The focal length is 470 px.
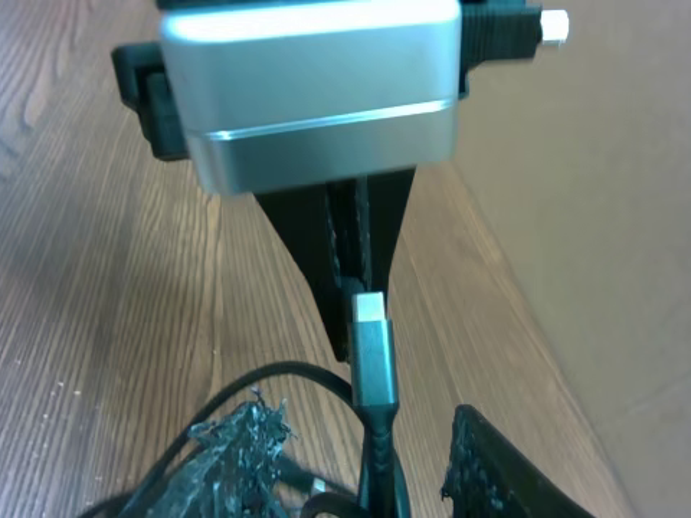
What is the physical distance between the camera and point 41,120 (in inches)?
16.79

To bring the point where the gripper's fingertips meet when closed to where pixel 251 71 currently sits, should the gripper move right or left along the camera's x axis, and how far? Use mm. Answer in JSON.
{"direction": "left", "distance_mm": 17}

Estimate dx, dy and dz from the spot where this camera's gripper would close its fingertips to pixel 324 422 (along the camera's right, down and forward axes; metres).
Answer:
(-0.019, 0.086, 0.250)

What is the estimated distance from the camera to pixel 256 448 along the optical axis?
7.7 cm

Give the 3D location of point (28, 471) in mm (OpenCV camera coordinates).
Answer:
(-167, 112, 253)

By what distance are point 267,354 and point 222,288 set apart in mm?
68

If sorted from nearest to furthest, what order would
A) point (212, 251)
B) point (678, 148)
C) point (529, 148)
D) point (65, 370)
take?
point (65, 370)
point (212, 251)
point (678, 148)
point (529, 148)

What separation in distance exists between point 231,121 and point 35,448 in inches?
10.90

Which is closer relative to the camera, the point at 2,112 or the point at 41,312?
the point at 41,312

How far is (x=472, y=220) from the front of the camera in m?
0.655

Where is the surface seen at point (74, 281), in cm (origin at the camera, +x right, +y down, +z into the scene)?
(-19.0, 1.6, 33.6)

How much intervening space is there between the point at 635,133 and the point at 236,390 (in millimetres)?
481

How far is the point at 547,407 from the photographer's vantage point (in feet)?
1.505

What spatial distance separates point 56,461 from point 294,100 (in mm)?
280

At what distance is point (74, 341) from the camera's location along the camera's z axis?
0.307 m

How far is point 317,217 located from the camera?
133 mm

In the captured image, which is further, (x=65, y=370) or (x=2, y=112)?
(x=2, y=112)

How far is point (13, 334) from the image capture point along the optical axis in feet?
0.967

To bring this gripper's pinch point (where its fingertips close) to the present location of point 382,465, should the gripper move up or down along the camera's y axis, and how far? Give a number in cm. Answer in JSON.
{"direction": "down", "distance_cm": 1.7}

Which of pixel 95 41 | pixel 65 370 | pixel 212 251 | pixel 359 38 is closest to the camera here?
pixel 359 38

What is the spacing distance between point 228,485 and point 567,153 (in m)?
0.602

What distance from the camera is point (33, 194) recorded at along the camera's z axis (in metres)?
0.370

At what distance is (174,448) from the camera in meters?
0.280

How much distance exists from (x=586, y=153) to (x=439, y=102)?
55.5cm

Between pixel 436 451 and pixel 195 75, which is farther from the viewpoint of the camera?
pixel 436 451

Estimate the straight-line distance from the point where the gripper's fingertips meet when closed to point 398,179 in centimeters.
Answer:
6.9

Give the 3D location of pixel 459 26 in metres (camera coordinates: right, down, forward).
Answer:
(0.017, -0.034, 0.066)
